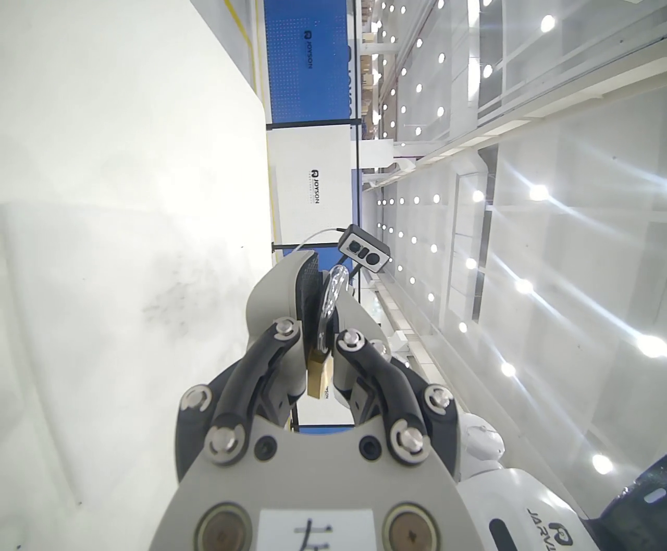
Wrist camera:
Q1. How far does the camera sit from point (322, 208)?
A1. About 306 cm

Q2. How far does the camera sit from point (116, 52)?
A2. About 17 cm

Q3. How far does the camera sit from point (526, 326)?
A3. About 360 cm

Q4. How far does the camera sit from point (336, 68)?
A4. About 261 cm

